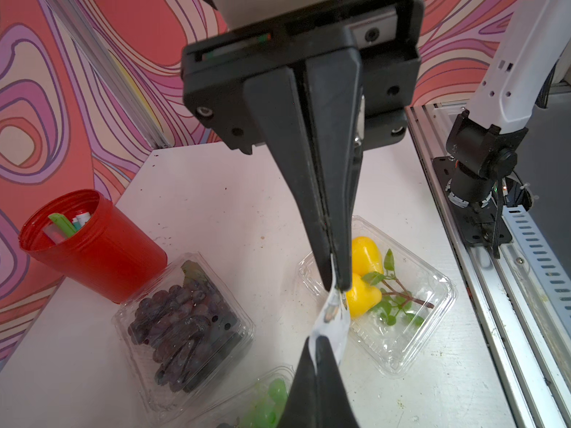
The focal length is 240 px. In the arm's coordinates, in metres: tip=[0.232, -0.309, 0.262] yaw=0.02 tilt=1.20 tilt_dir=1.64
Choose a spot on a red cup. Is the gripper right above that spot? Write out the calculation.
Red cup: pixel (110, 257)
Where the gripper would land: (346, 413)
Gap right in the image ≈ -0.325 m
Gap up in the image ≈ 0.168 m
Image right, in the arm's axes = (cos(yaw), sin(yaw)) = (cos(0.02), sin(0.02)) = (1.000, 0.020)
Image up, in the arm's axes = (-sin(yaw), cos(yaw)) = (-0.020, 1.000)
Move = gap right * image right + gap up * image up = -0.325 * (1.000, 0.020) + 0.168 * (-0.020, 1.000) = (-0.328, 0.162) m
Target = tip + move = (0.232, -0.309) + (-0.328, 0.162) = (-0.096, -0.147) m
Length of the move = sqrt((-0.328)^2 + 0.162^2) = 0.366 m
Lined up (within 0.02 m)? 0.366 >= 0.02, so no
